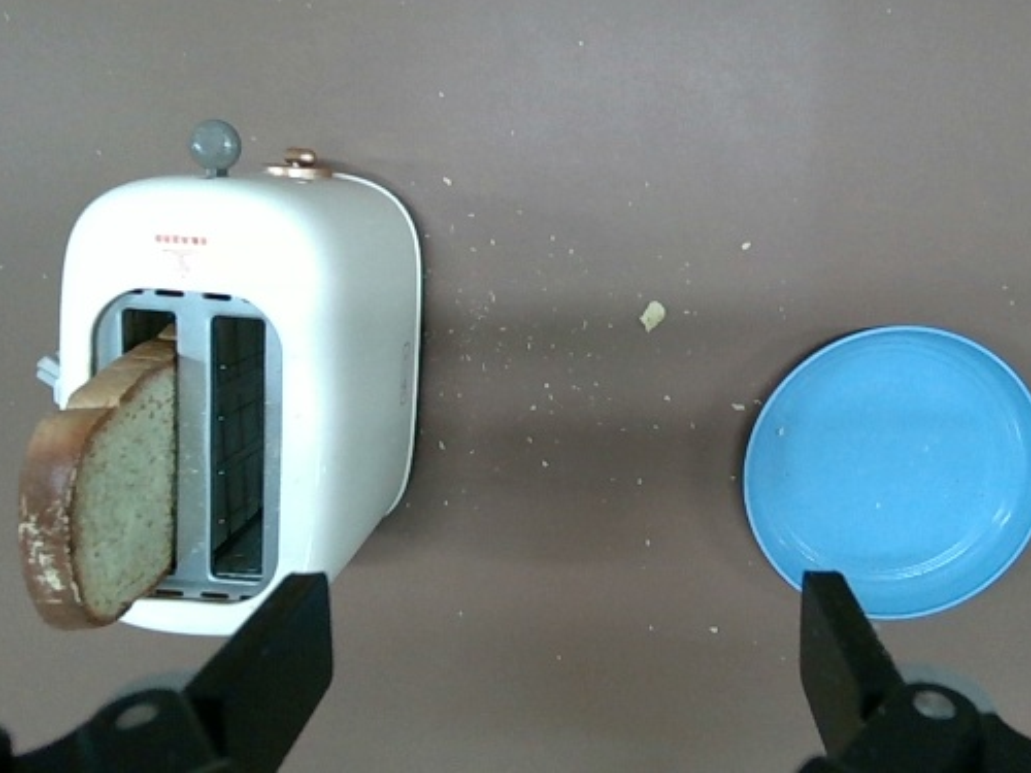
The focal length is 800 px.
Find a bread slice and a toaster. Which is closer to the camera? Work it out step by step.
Bread slice: pixel (97, 524), depth ≈ 31.9 cm
Toaster: pixel (279, 269), depth ≈ 35.8 cm
Compare the depths: 31.9 < 35.8
Closer to the camera: bread slice
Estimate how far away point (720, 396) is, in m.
0.53
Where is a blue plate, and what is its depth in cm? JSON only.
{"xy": [898, 462], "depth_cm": 52.9}
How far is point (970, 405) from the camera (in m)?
0.52
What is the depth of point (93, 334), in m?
0.36
